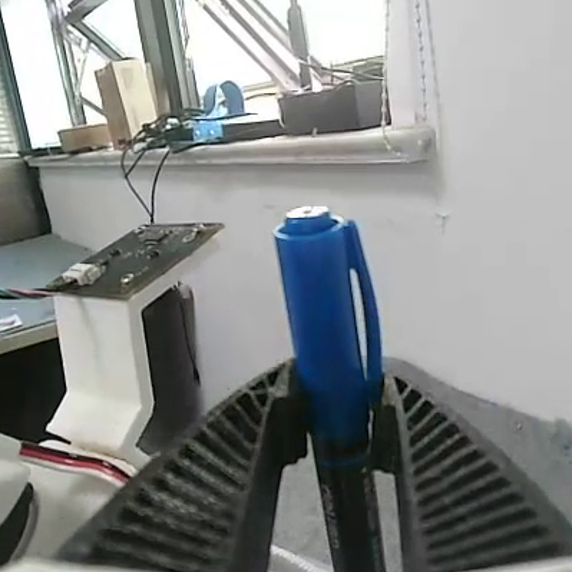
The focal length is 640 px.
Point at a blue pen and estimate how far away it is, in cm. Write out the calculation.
Pixel: (327, 380)
Endpoints: (307, 406), (379, 395)
Span in pixels = sqrt((379 - 307)^2 + (406 - 395)^2) = 73 px
Real span: about 1.4 cm
Distance = focal length * real span / span in pixels = 640 * 1.4 / 73 = 12.3 cm
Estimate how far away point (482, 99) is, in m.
0.59
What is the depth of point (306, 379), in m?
0.12
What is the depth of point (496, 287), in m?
0.64
